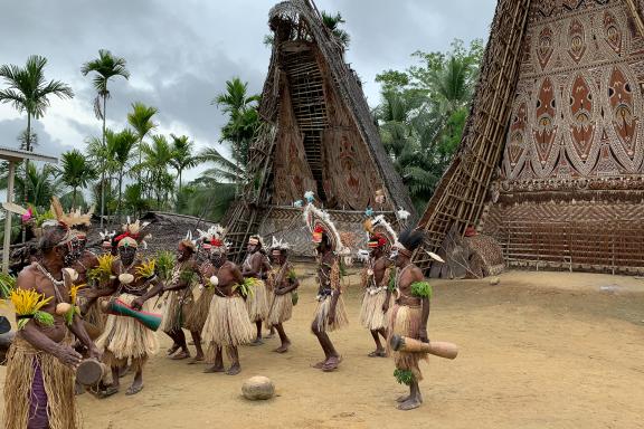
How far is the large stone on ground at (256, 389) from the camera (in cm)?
474.2
